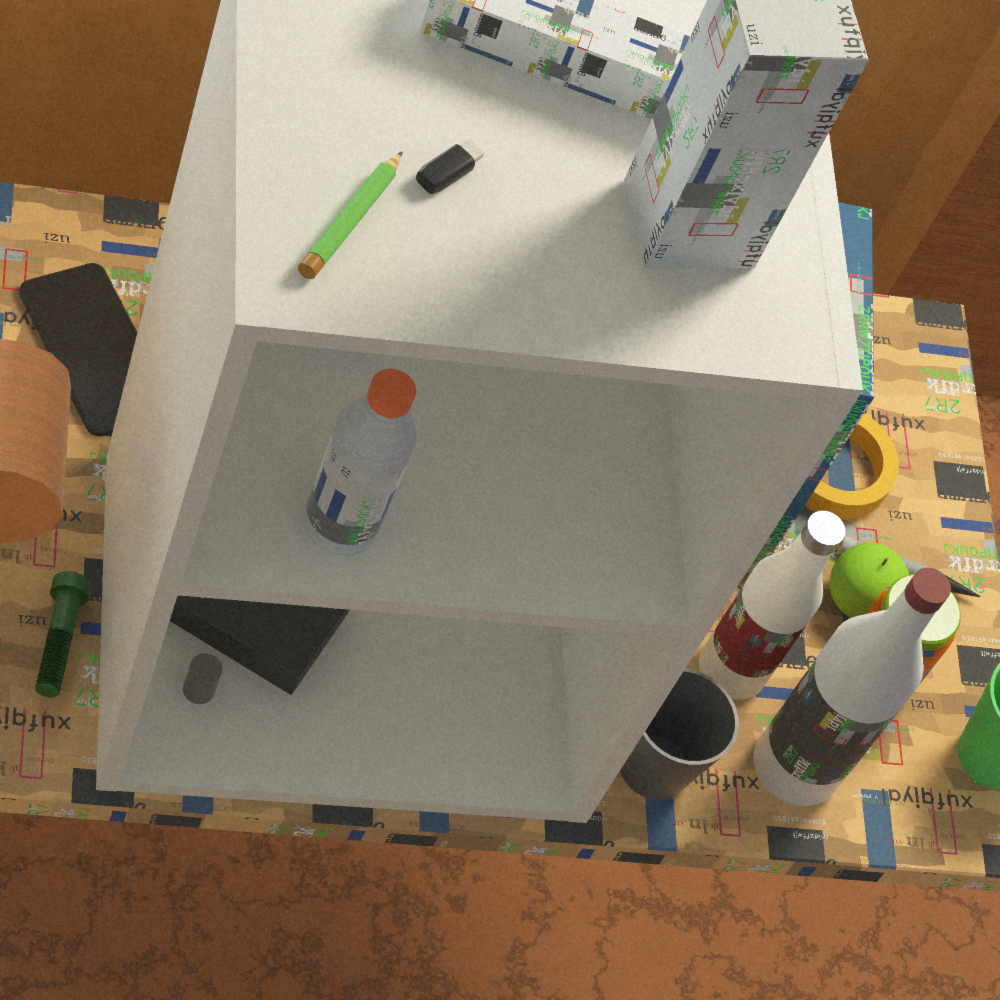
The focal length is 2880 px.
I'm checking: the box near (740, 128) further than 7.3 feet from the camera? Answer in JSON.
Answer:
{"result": false}
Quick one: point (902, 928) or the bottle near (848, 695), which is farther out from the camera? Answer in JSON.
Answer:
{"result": "point (902, 928)"}
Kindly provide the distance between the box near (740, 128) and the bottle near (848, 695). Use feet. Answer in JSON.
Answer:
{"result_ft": 2.2}
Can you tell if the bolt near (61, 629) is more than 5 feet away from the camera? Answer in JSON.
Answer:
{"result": true}
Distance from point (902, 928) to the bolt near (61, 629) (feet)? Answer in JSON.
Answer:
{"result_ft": 4.5}
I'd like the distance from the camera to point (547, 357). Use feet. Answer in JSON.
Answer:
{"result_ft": 5.7}
